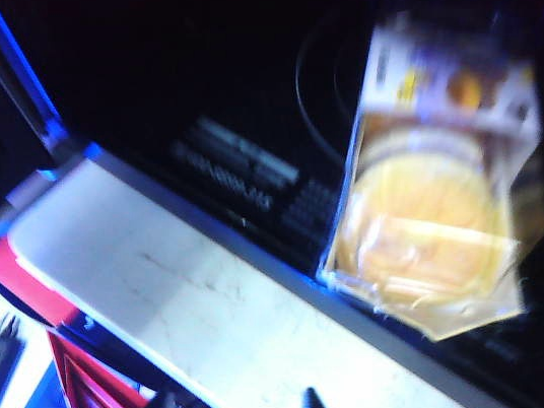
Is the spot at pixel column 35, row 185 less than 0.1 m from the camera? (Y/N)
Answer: N.
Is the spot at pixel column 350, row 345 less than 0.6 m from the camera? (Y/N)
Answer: Y.
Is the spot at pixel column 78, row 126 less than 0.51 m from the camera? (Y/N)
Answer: Y.
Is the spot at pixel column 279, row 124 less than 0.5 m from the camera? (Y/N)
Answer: Y.
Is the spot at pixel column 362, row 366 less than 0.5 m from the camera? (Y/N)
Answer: Y.
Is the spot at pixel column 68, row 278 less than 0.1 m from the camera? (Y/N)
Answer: N.
